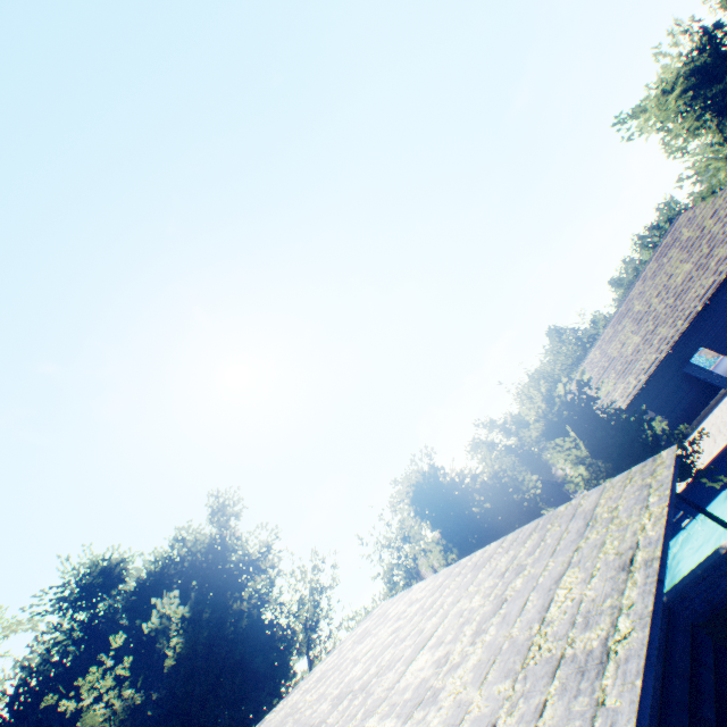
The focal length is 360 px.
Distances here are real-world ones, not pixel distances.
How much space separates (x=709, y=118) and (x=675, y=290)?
21391 millimetres

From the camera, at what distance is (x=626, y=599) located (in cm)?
257

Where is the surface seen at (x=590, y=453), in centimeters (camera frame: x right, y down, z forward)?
(625, 249, 1003)

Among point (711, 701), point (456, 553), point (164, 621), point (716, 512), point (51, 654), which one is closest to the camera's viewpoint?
point (711, 701)

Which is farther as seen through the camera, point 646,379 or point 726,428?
point 646,379

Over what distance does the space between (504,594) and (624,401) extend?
91.7 ft

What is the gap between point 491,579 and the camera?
4.91m

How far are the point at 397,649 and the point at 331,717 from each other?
1.11m

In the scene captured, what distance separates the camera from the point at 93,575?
121 feet

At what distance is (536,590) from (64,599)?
2102 inches

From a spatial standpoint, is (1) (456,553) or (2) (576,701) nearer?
(2) (576,701)

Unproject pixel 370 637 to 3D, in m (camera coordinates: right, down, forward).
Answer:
(0.13, 5.01, 6.64)

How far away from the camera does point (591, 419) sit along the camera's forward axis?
1040 cm

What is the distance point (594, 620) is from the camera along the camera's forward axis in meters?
2.60

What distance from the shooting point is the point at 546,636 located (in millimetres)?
2836

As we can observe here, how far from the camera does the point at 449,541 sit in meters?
14.1

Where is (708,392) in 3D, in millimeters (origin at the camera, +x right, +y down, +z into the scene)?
(21903, 1840, 23094)

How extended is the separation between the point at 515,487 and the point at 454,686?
1259 centimetres

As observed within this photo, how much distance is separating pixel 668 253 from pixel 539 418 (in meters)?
24.1

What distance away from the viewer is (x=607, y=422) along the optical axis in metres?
10.1

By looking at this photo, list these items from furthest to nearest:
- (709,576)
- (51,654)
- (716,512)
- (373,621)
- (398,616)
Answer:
(51,654) → (716,512) → (709,576) → (373,621) → (398,616)

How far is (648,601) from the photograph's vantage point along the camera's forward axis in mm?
2396

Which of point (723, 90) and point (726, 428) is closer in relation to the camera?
point (723, 90)
